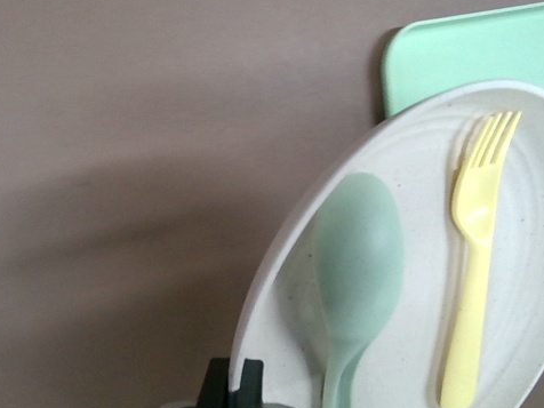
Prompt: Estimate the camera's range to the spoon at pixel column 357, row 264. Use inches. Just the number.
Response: 6.8

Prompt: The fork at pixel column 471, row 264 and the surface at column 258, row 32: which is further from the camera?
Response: surface at column 258, row 32

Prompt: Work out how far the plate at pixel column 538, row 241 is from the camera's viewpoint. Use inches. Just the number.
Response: 8.8

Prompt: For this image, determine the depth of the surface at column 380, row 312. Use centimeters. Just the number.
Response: 18.2

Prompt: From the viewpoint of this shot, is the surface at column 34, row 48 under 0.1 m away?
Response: No

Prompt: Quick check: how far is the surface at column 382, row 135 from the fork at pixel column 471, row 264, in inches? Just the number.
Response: 4.0

